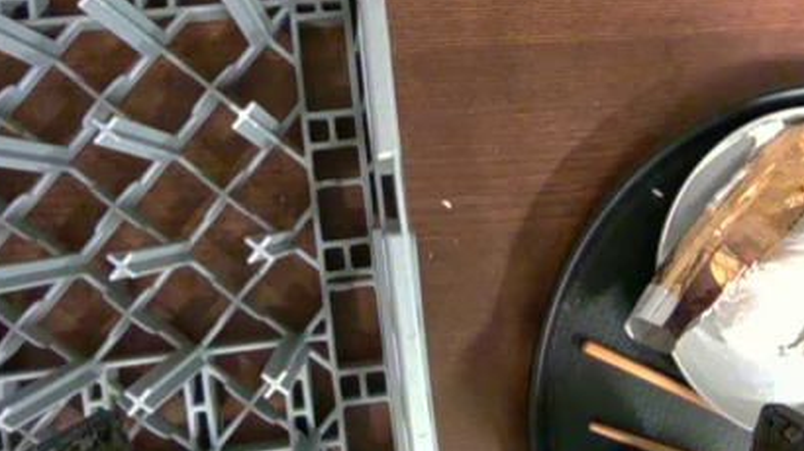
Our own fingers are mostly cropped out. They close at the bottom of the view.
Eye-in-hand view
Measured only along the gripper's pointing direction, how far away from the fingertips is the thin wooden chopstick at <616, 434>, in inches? 7.7
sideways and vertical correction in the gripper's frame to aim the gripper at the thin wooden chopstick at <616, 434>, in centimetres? 9.5 right and 19.4 down
